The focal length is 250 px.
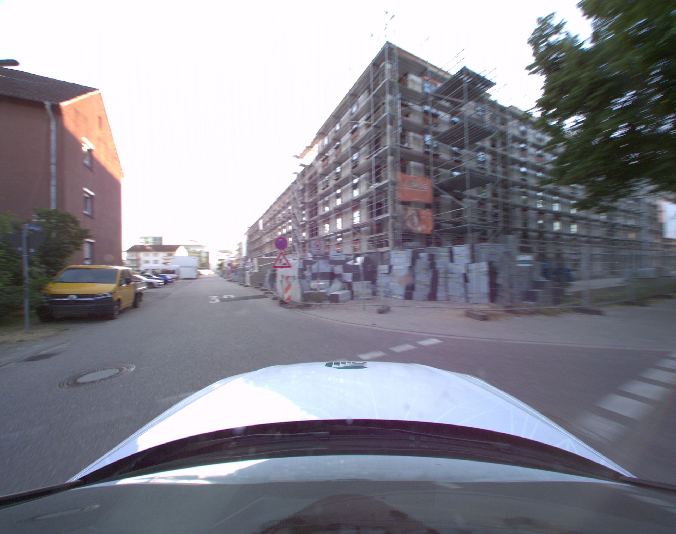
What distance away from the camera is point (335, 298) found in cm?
1090

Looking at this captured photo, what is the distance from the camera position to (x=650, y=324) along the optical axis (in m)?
6.37

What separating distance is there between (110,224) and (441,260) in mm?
21907

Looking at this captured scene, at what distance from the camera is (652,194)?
10000mm

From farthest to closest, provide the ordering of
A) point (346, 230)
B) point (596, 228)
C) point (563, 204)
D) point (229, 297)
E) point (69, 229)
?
1. point (596, 228)
2. point (563, 204)
3. point (346, 230)
4. point (229, 297)
5. point (69, 229)

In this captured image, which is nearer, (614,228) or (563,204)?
(563,204)

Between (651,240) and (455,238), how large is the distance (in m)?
48.6

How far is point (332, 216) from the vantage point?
77.1 ft

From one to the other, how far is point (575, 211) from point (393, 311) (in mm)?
11245

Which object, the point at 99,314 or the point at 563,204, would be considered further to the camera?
the point at 563,204

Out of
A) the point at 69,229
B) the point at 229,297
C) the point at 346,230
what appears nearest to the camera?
the point at 69,229

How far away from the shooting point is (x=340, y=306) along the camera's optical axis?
9248mm

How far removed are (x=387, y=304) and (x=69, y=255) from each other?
44.4ft

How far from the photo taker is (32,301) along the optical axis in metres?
7.23

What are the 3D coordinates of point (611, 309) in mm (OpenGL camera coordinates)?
(9095, -1471, -8547)

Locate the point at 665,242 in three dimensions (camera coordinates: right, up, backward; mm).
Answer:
(60512, 4267, -47415)

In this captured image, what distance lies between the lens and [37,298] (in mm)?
7330

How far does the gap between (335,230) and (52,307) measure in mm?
18752

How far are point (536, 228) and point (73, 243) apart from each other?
34085mm

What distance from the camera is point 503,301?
11.8 m

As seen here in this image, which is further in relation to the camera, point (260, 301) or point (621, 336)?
point (260, 301)

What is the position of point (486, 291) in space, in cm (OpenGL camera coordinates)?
(658, -116, -1159)

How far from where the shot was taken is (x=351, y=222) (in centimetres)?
1892
